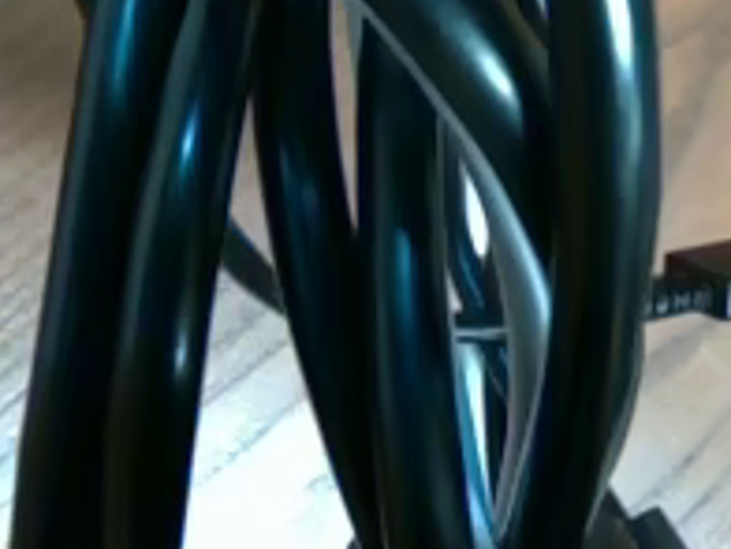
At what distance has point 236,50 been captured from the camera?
0.087 metres

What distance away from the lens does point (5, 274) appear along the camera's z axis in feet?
0.793

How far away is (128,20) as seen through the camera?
0.086m

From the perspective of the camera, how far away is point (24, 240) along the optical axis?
242mm

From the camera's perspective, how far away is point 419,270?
3.18 inches

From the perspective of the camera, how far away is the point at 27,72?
239 millimetres

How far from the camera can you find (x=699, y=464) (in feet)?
0.991

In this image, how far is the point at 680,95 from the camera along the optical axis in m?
0.290

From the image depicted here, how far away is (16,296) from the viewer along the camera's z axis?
0.796 feet

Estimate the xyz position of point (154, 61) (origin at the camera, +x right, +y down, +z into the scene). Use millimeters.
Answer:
(-15, -15, 87)
